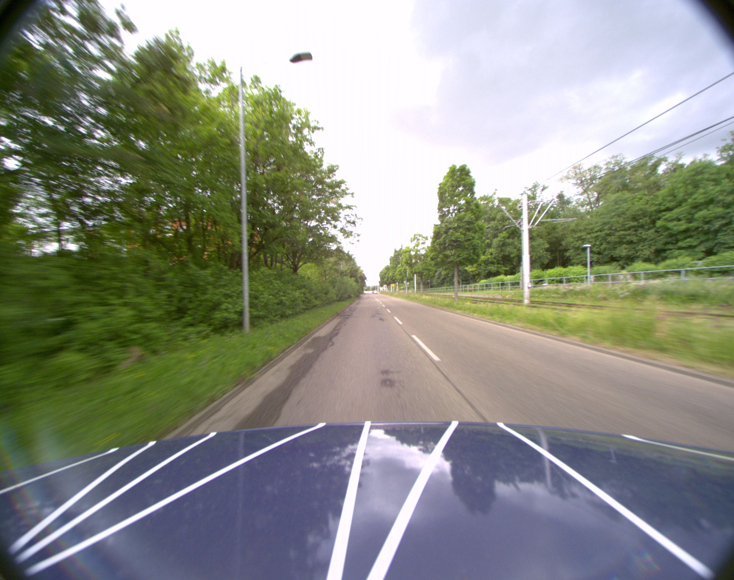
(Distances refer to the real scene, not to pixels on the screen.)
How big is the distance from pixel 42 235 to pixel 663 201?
56820 mm

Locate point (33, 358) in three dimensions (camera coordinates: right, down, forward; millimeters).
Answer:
(-4315, 851, 3320)

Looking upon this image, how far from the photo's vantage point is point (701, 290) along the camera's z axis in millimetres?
12467

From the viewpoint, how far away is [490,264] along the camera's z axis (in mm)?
45590

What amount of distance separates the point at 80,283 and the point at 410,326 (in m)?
10.1

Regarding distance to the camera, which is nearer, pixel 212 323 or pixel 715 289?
pixel 212 323

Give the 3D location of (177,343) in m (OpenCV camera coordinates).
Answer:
(-4.61, 1.21, 6.23)

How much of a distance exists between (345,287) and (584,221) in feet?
154

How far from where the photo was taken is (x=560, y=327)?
7.64 meters

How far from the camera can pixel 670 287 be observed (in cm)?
1393

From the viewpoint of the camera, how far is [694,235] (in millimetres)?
31377

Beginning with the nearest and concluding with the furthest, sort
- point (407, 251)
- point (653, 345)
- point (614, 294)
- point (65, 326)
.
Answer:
point (65, 326), point (653, 345), point (614, 294), point (407, 251)

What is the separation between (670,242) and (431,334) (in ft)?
147

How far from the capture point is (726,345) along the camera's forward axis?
424cm

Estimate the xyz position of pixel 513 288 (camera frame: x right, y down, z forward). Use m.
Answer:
(19.76, -0.63, 35.20)

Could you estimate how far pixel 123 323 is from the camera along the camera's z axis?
4942mm

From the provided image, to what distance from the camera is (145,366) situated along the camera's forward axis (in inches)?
201

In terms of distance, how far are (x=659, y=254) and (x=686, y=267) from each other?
26748 mm

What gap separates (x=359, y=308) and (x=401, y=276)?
21586 mm

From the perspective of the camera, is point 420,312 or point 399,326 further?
point 420,312

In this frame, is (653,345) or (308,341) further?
(308,341)

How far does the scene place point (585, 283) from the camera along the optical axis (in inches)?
947

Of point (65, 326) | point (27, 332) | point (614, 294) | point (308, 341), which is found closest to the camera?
point (27, 332)
